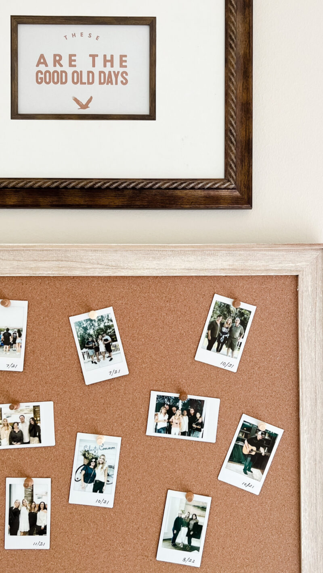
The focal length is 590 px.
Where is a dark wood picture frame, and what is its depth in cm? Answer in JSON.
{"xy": [84, 21], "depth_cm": 70.9}
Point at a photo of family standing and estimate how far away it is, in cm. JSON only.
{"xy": [27, 509], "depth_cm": 72.0}
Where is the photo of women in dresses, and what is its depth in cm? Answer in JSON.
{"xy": [183, 525], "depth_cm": 72.1}
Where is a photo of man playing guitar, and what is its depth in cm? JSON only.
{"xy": [252, 450], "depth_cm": 72.8}
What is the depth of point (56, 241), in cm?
73.1
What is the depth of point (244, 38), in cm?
71.6
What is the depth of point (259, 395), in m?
0.732
